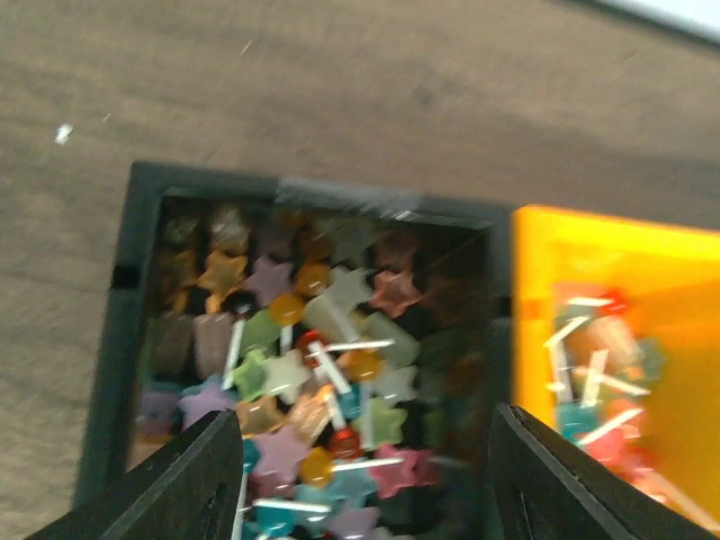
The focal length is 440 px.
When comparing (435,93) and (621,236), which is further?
(435,93)

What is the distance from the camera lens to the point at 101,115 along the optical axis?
20.4 cm

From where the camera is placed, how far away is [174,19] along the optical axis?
0.722ft

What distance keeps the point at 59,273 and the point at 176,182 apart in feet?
0.326

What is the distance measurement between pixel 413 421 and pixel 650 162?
0.206 m

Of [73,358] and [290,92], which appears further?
[290,92]

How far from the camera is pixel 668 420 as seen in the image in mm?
202

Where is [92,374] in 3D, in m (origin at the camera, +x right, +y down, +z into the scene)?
(-0.114, 0.042, 0.182)

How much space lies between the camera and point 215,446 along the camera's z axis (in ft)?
0.261

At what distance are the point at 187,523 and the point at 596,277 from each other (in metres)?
0.179

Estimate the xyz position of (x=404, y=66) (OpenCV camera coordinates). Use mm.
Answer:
(22, -113, 239)

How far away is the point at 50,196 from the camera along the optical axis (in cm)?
19.3

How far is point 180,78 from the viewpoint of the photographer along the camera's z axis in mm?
214

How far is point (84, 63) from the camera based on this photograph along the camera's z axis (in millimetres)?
207

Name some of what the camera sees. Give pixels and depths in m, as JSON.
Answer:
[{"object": "candies", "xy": [326, 360], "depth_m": 0.195}, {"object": "orange box", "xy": [675, 291], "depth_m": 0.195}, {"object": "black box", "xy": [113, 360], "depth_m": 0.121}]

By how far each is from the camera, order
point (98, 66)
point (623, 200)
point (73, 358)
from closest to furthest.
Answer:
point (73, 358) → point (98, 66) → point (623, 200)

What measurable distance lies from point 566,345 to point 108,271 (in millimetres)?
210

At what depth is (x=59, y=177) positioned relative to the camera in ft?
0.641
